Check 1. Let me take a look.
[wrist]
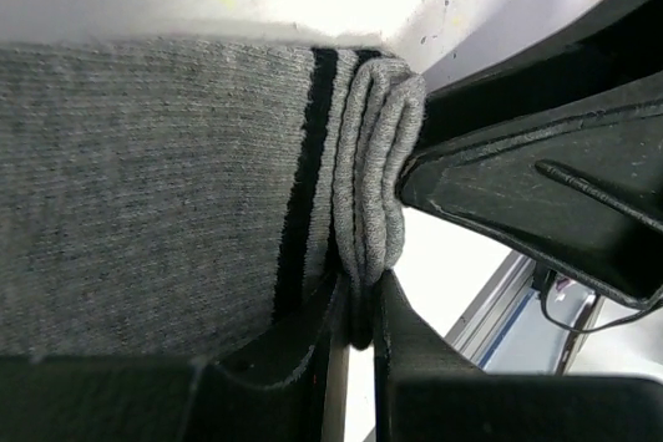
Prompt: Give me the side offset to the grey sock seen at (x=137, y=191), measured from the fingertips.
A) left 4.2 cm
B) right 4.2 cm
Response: A)

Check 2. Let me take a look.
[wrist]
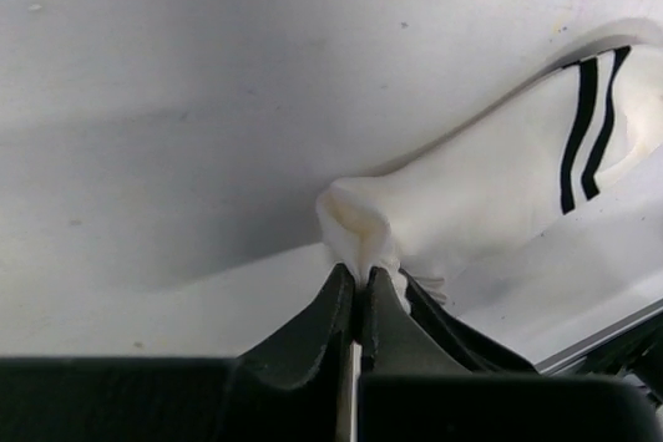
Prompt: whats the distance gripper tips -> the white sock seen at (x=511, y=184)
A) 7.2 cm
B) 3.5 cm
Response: A)

